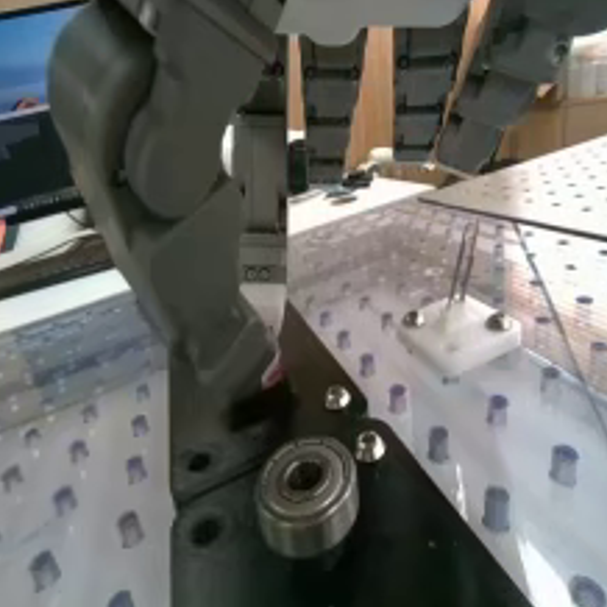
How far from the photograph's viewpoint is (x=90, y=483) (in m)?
0.145

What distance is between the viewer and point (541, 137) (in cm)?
258.2

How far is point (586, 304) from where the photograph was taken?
0.171 metres

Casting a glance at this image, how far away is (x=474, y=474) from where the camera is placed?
0.111m

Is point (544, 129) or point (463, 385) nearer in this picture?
point (463, 385)

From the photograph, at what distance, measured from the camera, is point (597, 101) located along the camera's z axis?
2173 millimetres

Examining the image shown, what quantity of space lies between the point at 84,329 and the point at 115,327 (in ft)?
0.092

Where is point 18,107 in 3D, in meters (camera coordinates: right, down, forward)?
(-0.631, -0.328, 0.848)

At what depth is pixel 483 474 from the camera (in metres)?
0.111

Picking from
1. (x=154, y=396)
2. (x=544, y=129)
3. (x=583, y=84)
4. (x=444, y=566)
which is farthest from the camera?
(x=544, y=129)

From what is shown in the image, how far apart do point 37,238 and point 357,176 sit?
99.3 centimetres

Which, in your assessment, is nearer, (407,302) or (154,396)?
(154,396)

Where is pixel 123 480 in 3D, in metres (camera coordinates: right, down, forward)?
(-0.067, 0.049, 0.142)

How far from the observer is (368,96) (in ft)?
9.040

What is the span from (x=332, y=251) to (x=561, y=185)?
0.218m

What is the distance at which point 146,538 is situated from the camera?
0.389 feet

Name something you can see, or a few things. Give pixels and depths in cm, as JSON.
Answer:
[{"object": "white block", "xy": [463, 335], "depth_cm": 15.7}]

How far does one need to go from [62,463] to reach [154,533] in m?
0.066
